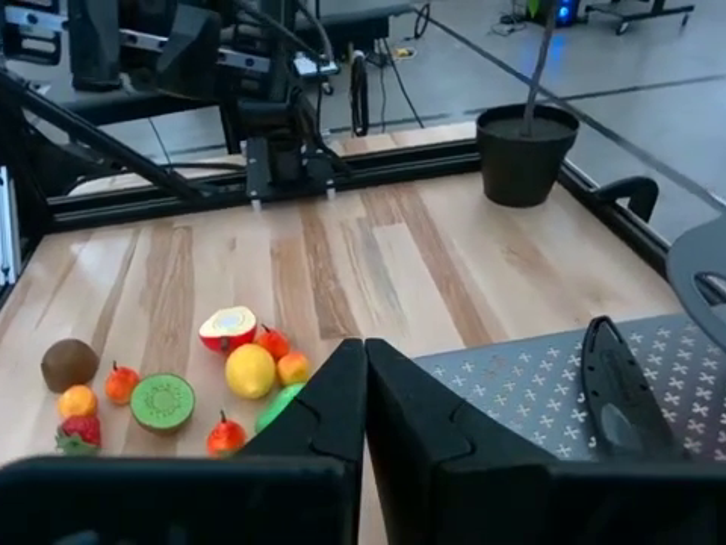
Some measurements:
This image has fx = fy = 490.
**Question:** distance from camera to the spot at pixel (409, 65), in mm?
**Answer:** Close to 4136mm.

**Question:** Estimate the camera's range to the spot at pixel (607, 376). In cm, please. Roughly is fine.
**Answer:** 25cm from the camera.

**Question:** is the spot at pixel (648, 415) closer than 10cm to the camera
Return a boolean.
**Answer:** false

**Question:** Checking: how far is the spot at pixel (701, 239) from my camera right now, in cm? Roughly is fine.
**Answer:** Estimated at 22cm.

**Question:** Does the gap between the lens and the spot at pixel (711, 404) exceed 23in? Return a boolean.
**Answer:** false

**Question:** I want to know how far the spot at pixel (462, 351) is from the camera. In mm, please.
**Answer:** Somewhere near 280mm.

